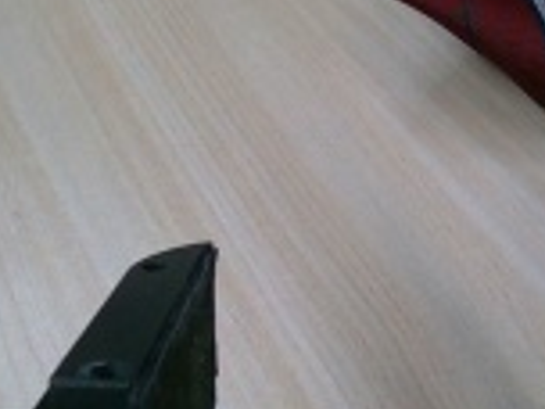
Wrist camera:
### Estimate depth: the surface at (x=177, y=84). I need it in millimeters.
215 mm

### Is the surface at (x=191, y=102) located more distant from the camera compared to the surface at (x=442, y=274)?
Yes

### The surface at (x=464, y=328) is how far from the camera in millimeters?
167 mm

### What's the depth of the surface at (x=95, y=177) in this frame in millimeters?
209 mm

